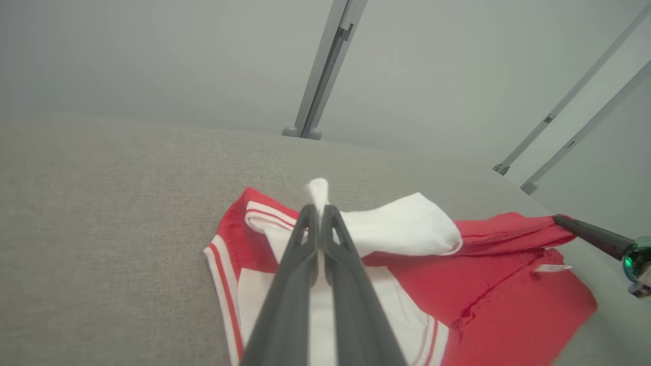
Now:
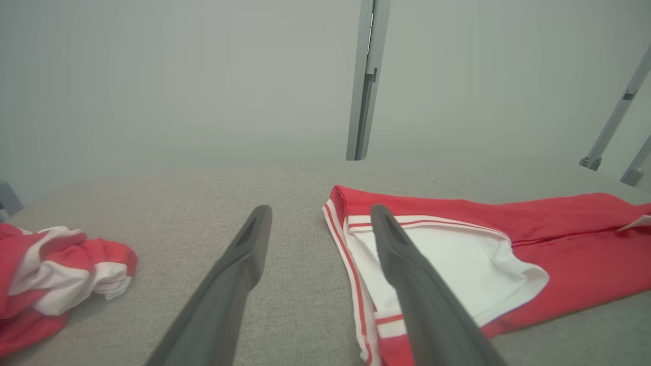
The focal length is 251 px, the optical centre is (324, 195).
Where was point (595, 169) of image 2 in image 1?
[503, 174]
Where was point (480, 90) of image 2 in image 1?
[443, 82]
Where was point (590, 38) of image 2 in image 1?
[544, 59]
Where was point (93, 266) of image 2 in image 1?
out of view
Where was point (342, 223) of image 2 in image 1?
moved
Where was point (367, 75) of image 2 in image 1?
[340, 30]
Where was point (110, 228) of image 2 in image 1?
out of view
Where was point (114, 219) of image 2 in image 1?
out of view
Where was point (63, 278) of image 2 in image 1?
out of view
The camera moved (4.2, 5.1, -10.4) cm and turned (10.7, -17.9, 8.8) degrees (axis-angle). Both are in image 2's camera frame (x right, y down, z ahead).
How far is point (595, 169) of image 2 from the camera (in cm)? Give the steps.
Match in image 1: (503, 174)
Lens distortion: too large to triangulate
Depth by eye: about 97.6 cm
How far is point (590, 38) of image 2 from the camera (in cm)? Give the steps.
Match in image 1: (544, 59)
Lens distortion: too large to triangulate
Depth by eye: about 70.4 cm
